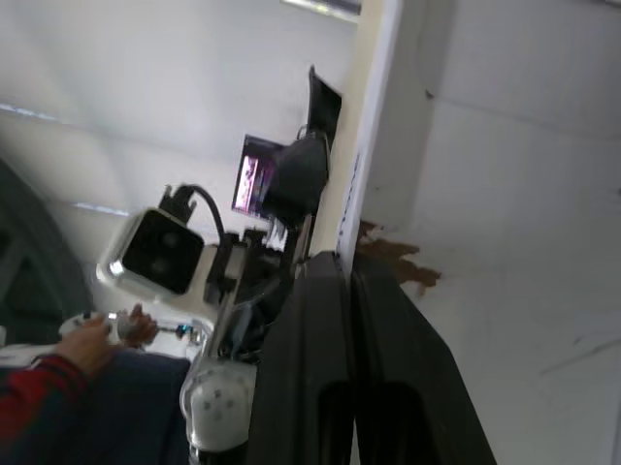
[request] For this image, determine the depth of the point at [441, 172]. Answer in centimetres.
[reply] It's 12.6 centimetres away.
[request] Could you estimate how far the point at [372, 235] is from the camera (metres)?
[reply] About 0.125 metres.
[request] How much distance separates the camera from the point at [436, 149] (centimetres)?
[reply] Looks like 12.7 centimetres.
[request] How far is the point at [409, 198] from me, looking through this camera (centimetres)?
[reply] 12.4 centimetres from the camera.
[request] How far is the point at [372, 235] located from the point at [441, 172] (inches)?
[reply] 1.2 inches
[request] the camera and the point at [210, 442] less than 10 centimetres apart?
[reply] No
